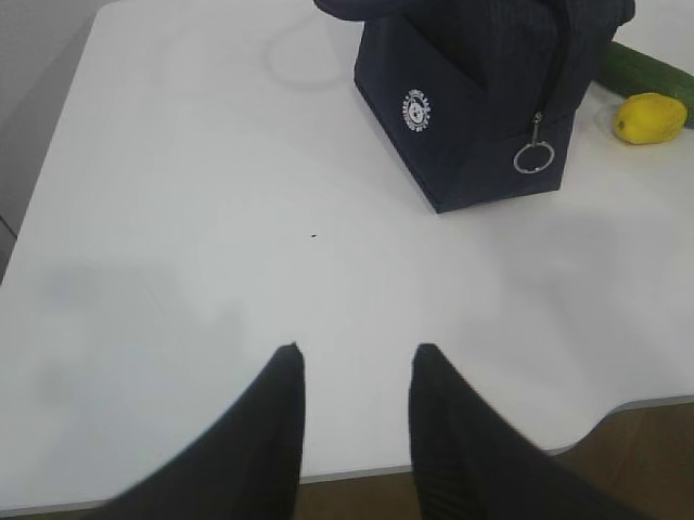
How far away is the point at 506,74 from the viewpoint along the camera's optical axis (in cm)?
36.1

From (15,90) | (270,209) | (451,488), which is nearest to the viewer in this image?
(451,488)

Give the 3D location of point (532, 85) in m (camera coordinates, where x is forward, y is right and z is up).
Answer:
(0.369, 0.128, 0.108)

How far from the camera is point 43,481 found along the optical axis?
339 mm

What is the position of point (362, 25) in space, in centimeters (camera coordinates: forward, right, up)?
(64.4, 1.9, 26.1)

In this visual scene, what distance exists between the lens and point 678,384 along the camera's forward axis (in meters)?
0.365

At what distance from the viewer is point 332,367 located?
1.243 feet

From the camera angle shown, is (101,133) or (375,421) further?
(101,133)

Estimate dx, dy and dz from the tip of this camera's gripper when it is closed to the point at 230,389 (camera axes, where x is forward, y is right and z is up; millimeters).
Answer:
(252, -83, -67)

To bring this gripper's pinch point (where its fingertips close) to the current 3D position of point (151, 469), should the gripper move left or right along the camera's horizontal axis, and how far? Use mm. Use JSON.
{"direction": "left", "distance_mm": 127}

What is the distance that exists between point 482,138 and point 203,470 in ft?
1.180

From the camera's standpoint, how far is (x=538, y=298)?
0.408m

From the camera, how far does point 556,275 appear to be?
1.378 feet

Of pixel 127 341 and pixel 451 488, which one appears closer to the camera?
pixel 451 488

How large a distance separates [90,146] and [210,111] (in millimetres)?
122

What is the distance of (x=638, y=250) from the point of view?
1.420 ft

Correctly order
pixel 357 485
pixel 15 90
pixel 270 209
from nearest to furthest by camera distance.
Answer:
1. pixel 357 485
2. pixel 270 209
3. pixel 15 90

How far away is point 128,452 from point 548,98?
37.2 centimetres

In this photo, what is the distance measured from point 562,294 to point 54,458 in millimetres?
372

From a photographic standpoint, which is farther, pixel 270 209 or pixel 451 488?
pixel 270 209

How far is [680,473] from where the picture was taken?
0.334m

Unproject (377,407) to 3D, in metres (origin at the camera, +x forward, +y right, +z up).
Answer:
(0.361, 0.021, -0.112)

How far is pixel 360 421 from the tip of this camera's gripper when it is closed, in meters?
0.250

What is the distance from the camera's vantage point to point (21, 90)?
689 millimetres

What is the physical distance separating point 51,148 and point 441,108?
381mm

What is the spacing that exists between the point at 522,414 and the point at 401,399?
3.12 inches

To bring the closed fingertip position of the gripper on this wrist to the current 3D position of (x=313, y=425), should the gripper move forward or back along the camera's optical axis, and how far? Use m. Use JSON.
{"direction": "forward", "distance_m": 0.235}
